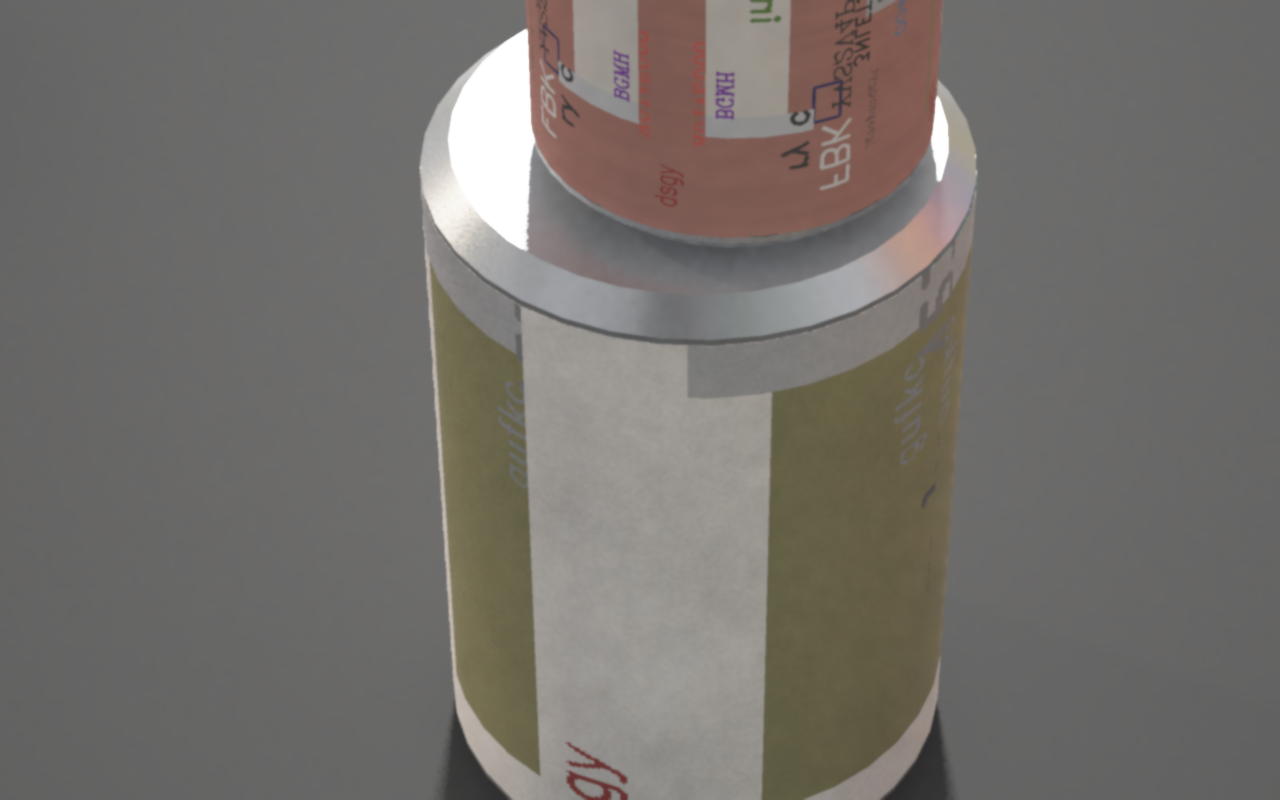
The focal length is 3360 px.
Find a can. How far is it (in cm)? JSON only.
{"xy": [689, 474], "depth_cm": 43.6}
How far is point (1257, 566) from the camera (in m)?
0.54
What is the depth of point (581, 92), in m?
0.41
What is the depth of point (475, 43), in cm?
64.4
